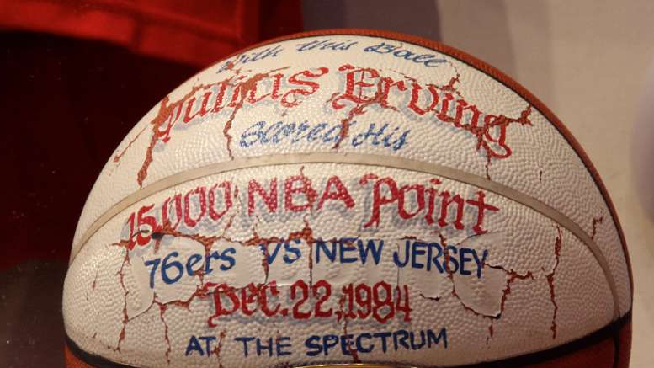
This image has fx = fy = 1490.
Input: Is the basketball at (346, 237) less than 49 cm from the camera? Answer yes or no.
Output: No.
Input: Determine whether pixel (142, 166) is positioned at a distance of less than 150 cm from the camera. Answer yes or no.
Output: Yes.
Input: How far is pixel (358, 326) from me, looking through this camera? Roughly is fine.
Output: 62 cm.
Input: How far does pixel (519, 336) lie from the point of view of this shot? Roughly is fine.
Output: 64 cm.
